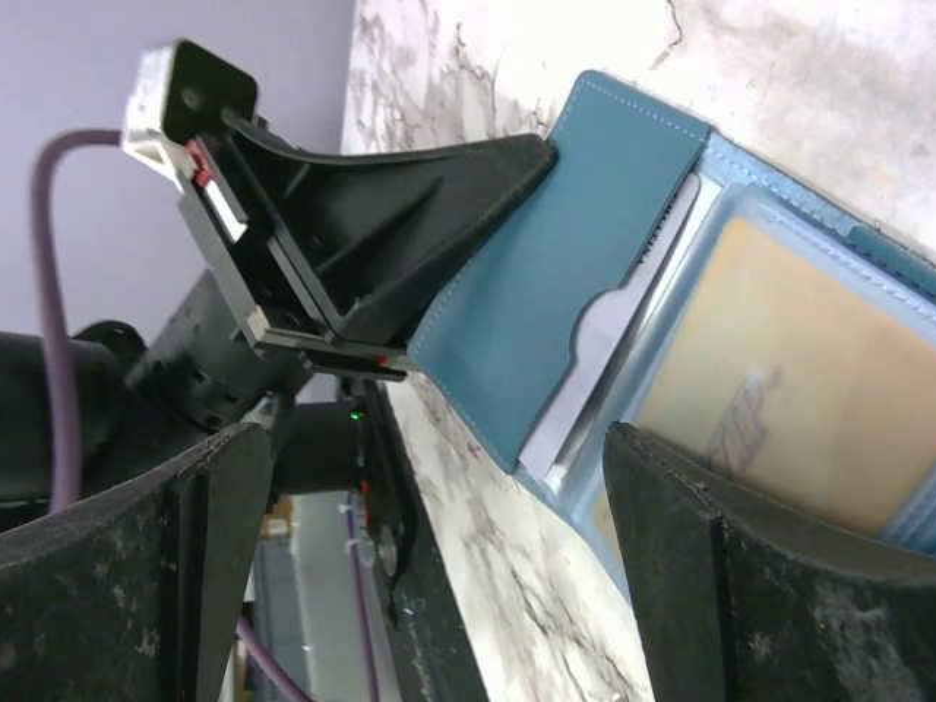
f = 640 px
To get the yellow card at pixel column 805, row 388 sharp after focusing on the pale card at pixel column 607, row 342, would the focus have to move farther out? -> No.
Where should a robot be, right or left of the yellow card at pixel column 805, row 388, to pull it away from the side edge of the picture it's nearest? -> Left.
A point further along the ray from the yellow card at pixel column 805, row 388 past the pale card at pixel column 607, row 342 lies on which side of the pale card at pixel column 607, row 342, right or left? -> Left.
